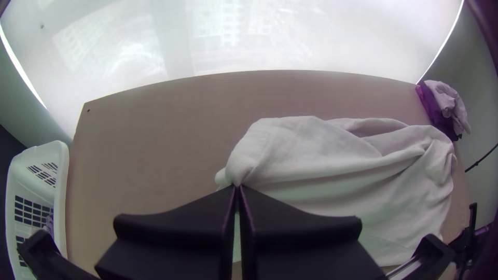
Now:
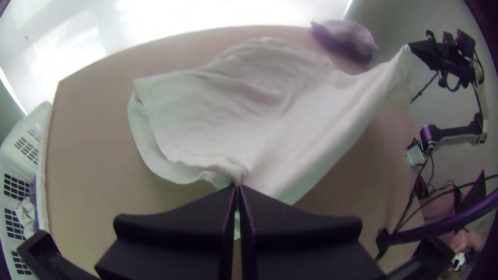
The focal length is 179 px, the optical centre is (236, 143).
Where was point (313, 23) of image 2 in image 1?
[420, 81]
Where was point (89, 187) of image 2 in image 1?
out of view
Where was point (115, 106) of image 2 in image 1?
hidden
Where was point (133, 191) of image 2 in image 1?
out of view
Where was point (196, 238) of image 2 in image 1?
on the gripper
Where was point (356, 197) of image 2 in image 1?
out of view
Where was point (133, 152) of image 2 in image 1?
out of view
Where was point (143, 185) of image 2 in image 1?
out of view
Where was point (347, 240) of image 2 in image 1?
on the gripper
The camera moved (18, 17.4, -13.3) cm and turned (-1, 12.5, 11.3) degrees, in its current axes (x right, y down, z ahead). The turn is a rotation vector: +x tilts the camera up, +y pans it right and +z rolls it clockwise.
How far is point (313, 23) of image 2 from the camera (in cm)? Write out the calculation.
Same point in image 1: (420, 81)
Lens distortion: too large to triangulate
Depth by eye ≈ 59.5 cm
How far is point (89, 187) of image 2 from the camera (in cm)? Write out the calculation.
Same point in image 1: out of view, so can't triangulate
Depth by eye ≈ 22.7 cm
